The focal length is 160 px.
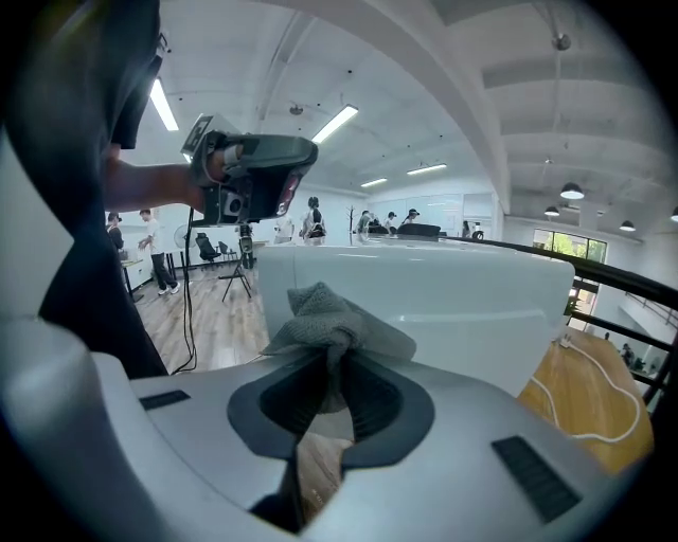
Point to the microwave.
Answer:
(424,302)

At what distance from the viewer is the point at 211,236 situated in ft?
13.865

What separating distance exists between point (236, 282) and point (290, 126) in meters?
3.790

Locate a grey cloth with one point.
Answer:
[329, 323]

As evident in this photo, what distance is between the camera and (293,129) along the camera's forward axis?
3.095m

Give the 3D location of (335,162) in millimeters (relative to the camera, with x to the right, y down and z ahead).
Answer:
(-98, -3861, 5133)

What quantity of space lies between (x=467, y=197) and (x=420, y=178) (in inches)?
63.97

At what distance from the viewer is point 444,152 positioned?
3.490 m

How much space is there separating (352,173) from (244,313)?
18.981 feet

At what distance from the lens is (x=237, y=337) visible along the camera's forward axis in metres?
1.407

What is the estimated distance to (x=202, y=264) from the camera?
4138 mm

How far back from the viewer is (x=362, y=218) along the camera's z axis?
3619 millimetres

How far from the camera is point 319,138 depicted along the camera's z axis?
7.959 ft

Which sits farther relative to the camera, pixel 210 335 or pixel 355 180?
pixel 355 180

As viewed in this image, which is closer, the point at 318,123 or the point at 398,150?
the point at 318,123

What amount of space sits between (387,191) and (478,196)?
2.985 metres

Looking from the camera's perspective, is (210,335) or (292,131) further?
(292,131)

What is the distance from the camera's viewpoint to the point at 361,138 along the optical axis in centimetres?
355.9

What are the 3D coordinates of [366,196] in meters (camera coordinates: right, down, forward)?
(1.082, -2.840, 5.825)
